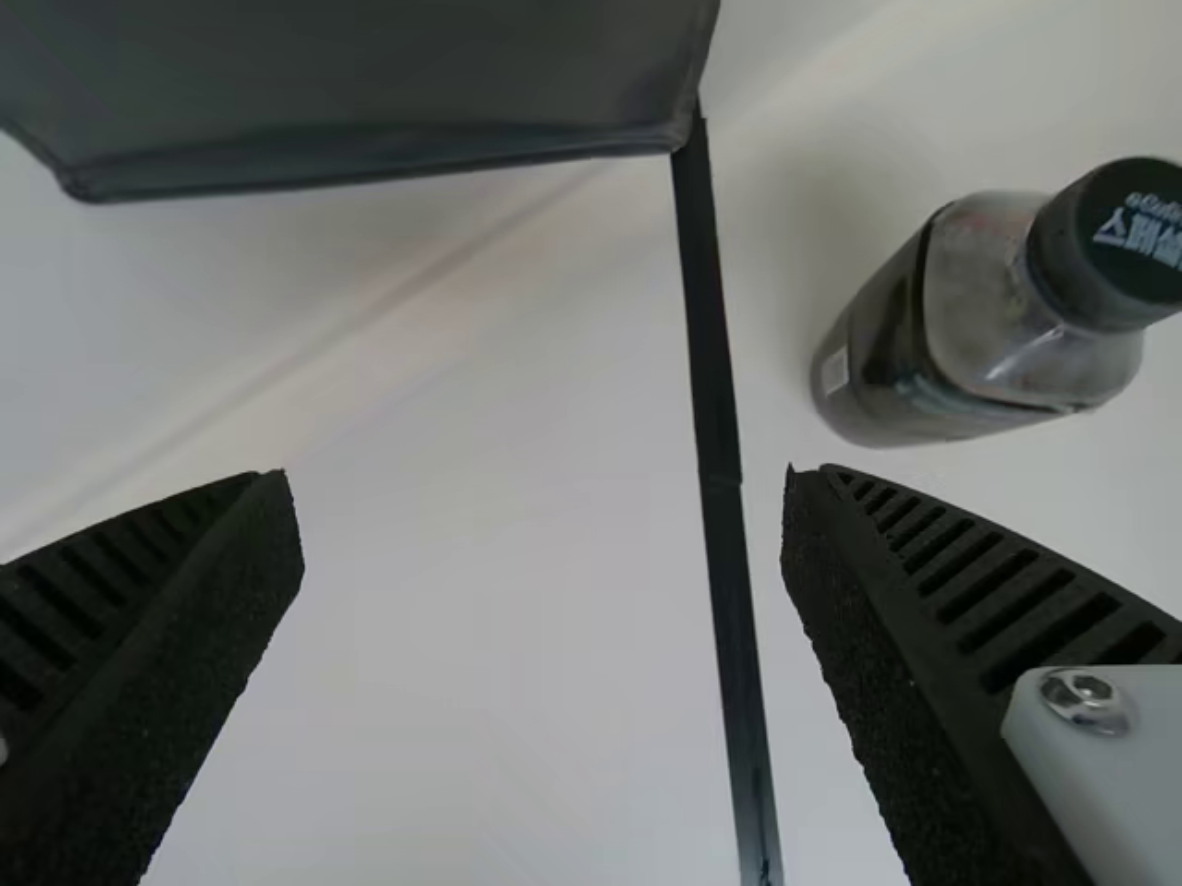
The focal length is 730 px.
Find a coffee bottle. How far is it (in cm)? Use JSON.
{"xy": [924, 342], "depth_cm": 21.4}
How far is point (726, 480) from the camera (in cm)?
32.2
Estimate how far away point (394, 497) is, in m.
0.319
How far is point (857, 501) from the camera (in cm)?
10.4
